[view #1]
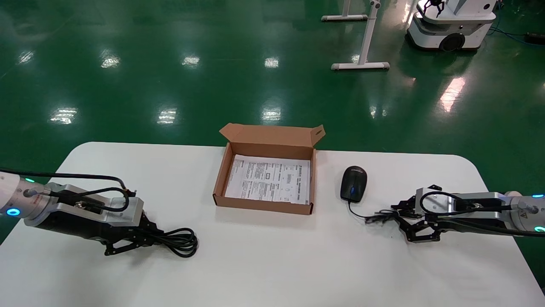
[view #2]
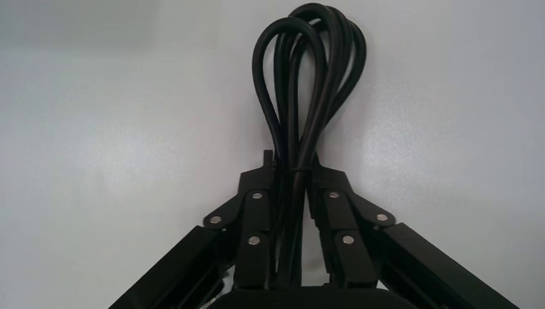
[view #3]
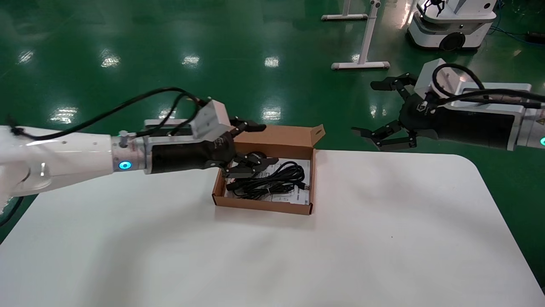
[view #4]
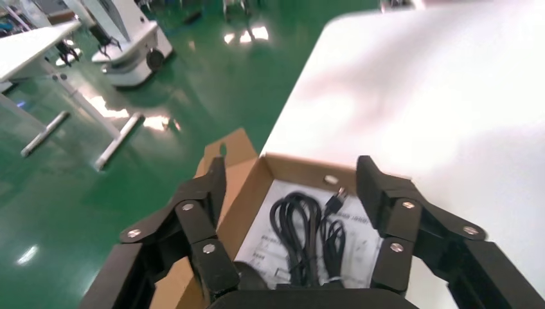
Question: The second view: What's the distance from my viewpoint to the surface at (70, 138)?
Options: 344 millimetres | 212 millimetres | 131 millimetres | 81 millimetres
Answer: 344 millimetres

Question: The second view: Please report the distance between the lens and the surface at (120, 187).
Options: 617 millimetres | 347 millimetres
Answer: 347 millimetres

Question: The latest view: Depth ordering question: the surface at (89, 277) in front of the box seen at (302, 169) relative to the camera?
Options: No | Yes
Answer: No

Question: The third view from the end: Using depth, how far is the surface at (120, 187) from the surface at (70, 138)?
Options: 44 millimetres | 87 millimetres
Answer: 87 millimetres

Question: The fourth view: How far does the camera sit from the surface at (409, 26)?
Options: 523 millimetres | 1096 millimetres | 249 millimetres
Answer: 523 millimetres

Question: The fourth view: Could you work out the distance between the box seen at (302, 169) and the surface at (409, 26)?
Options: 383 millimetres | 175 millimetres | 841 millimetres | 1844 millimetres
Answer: 383 millimetres

